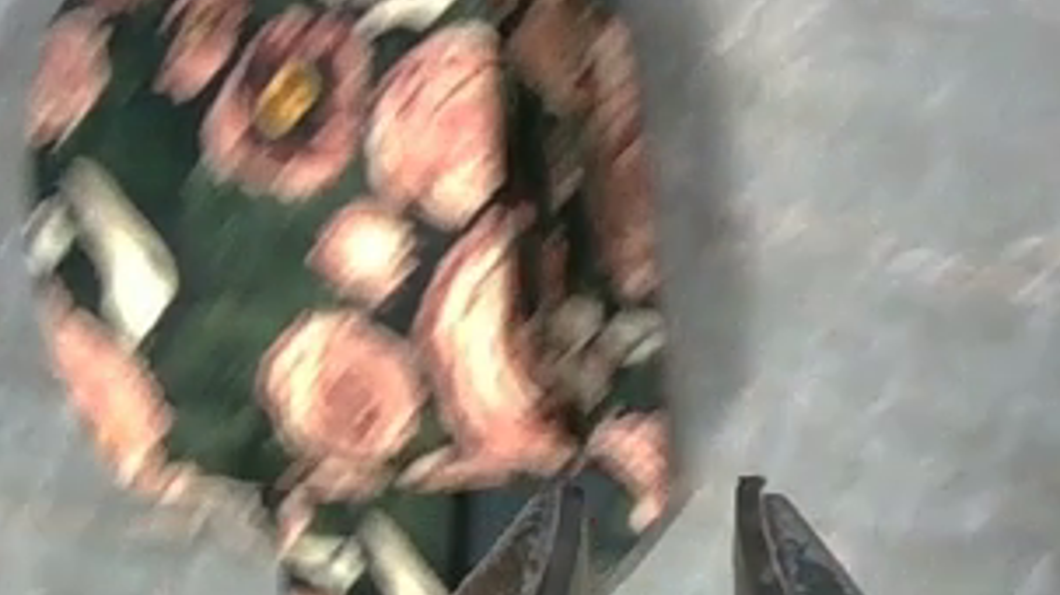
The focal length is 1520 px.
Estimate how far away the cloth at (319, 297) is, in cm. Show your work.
Physical size: about 8.6 cm
Edge pixels: (53, 339), (655, 246)
Size in pixels = sqrt((655 - 53)^2 + (339 - 246)^2) = 609 px
Depth = focal length * physical size / size in pixels = 1520 * 8.6 / 609 = 21.5 cm
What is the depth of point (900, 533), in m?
0.237
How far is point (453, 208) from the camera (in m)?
0.193
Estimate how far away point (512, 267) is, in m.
0.195
